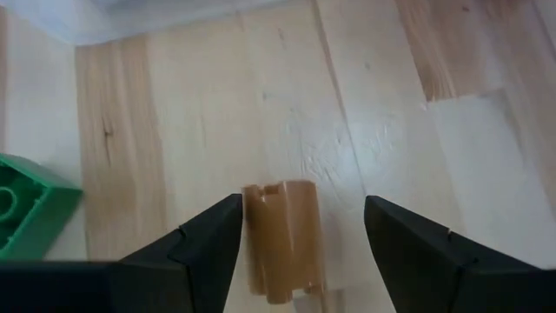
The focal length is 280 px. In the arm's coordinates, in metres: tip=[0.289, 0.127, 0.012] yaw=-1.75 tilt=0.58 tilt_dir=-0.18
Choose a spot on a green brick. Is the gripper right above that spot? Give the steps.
Green brick: pixel (26, 209)
Spot straight below the gripper: (304, 206)
Offset right in the picture ≈ -0.114 m
Offset up in the picture ≈ -0.001 m
Picture right, in the arm's axes = (cos(yaw), sin(yaw)) = (cos(-1.75), sin(-1.75)) = (-0.178, -0.984)
Picture up, in the arm's axes = (-sin(yaw), cos(yaw)) = (0.984, -0.178)
Move = offset right * picture right + offset up * picture up = -0.114 * (-0.178, -0.984) + (-0.001) * (0.984, -0.178) = (0.019, 0.112) m
Target = tip + move = (0.289, 0.127) + (0.019, 0.112) = (0.308, 0.239) m
Length of the move = sqrt(0.019^2 + 0.112^2) = 0.114 m
Lined up (within 0.02 m)? 0.114 >= 0.02, so no
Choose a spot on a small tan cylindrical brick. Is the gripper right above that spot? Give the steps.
Small tan cylindrical brick: pixel (280, 239)
Spot straight below the gripper: (304, 206)
Offset right in the picture ≈ -0.010 m
Offset up in the picture ≈ -0.013 m
Picture right, in the arm's axes = (cos(yaw), sin(yaw)) = (cos(-1.75), sin(-1.75)) = (-0.178, -0.984)
Picture up, in the arm's axes = (-sin(yaw), cos(yaw)) = (0.984, -0.178)
Move = offset right * picture right + offset up * picture up = -0.010 * (-0.178, -0.984) + (-0.013) * (0.984, -0.178) = (-0.011, 0.012) m
Target = tip + move = (0.289, 0.127) + (-0.011, 0.012) = (0.278, 0.139) m
Length of the move = sqrt((-0.011)^2 + 0.012^2) = 0.016 m
Lined up (within 0.02 m)? 0.016 < 0.02, so yes
